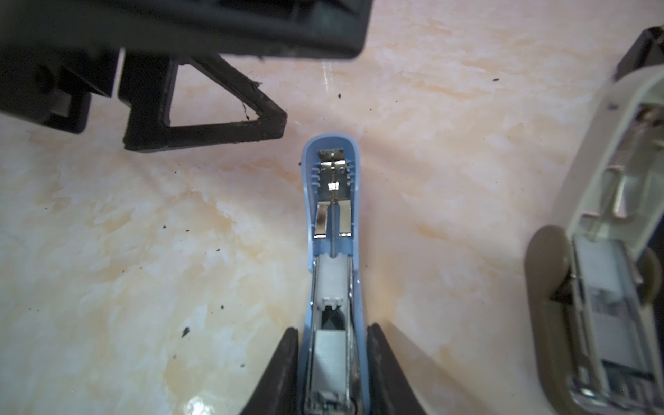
Operator: Does the surface at (x=561, y=81) fall at a range of less than 10 cm from the camera?
Robot: no
Operator: Does the surface at (x=315, y=89) fall at a range of less than 16 cm from the camera?
Robot: no
Operator: Does the surface at (x=321, y=108) fall at a range of less than 10 cm from the camera?
Robot: no
